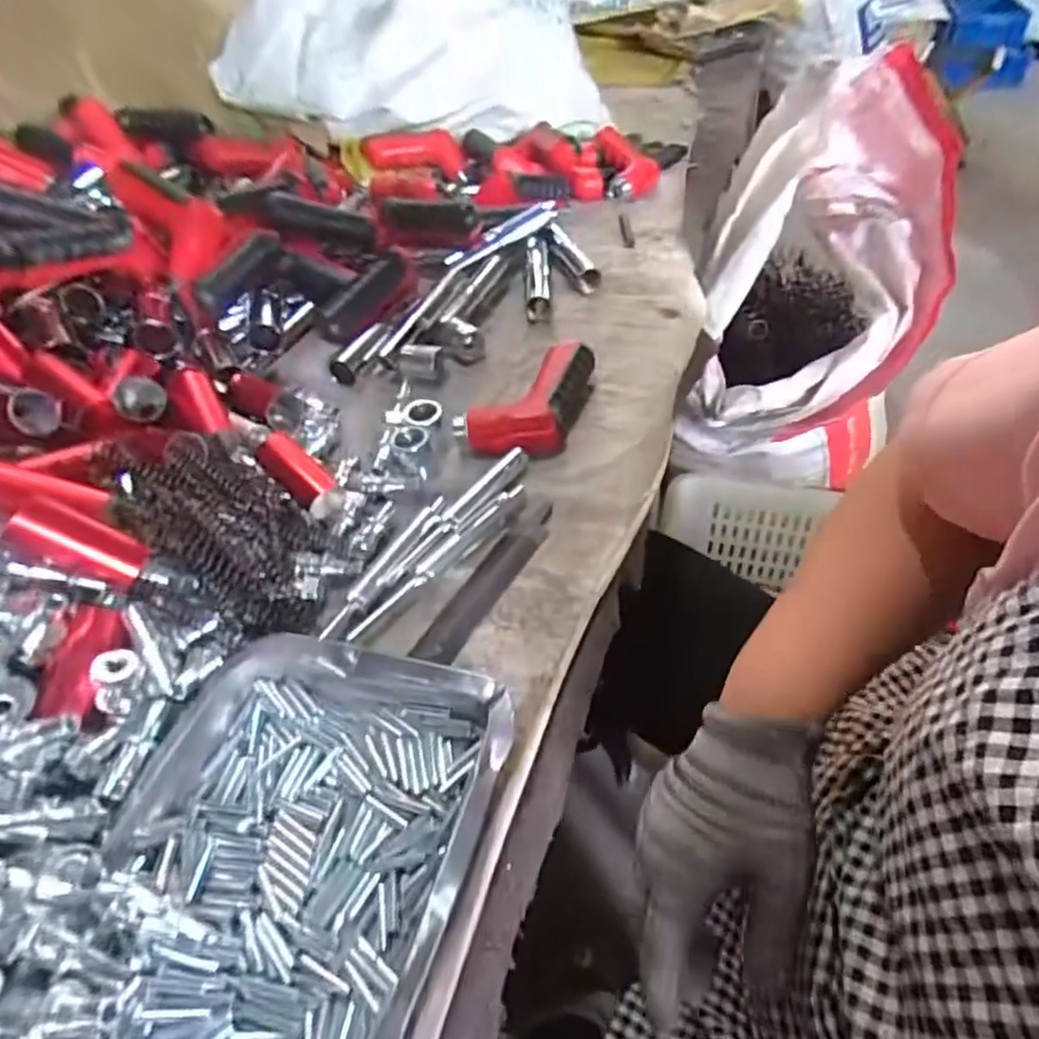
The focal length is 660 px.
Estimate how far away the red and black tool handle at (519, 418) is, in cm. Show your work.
Edge pixels: (469, 450), (595, 357)
Real size ≈ 12.8 cm
Apparent size = √((595 − 469)² + (450 − 357)²) = 157 px
Depth = focal length × real size ÷ apparent size = 660 × 12.8 ÷ 157 = 53.8 cm
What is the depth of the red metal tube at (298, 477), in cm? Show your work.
Edge pixels: (262, 438), (338, 510)
Real size ≈ 7.4 cm
Apparent size = √((338 − 262)² + (510 − 438)²) = 105 px
Depth = focal length × real size ÷ apparent size = 660 × 7.4 ÷ 105 = 46.5 cm
